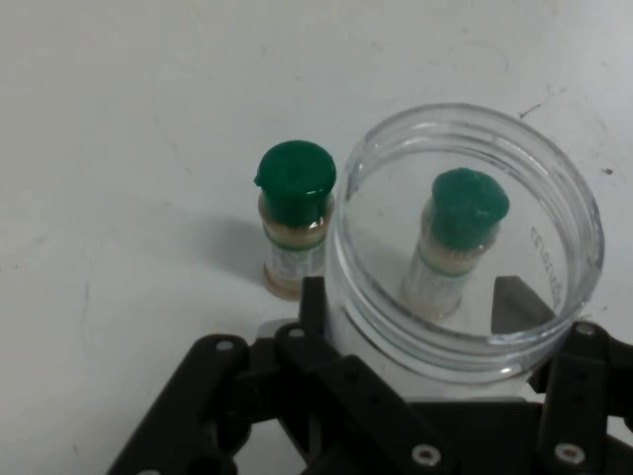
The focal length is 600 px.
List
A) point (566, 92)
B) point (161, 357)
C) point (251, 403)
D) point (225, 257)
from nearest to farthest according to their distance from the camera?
point (251, 403)
point (161, 357)
point (225, 257)
point (566, 92)

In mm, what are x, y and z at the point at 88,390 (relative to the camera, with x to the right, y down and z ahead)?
(-120, 81, 318)

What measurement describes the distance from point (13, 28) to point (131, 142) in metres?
0.156

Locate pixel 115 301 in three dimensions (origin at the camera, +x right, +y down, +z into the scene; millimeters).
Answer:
(-116, 37, 345)

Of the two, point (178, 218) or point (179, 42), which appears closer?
point (178, 218)

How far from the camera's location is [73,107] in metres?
0.423

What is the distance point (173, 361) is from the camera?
327 millimetres

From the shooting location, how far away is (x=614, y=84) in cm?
45.3

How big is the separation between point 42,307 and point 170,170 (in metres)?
0.116

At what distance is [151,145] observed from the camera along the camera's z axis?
16.05 inches

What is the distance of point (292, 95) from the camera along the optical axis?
43.7cm

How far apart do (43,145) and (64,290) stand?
4.49 inches

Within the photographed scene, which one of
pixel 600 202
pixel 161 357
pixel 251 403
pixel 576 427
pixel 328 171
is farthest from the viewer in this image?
pixel 600 202

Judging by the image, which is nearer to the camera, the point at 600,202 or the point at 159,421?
the point at 159,421

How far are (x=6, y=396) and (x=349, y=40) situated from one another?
1.116 feet

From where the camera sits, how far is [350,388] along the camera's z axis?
0.113 metres

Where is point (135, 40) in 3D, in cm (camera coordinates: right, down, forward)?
(-13.9, -15.1, 46.2)

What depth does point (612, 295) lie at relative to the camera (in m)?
0.358

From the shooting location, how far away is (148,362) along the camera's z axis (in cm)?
32.7

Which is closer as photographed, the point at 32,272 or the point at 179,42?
the point at 32,272

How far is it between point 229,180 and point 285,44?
0.138 m

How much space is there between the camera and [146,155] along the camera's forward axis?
0.403 metres

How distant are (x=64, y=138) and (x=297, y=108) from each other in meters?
0.160
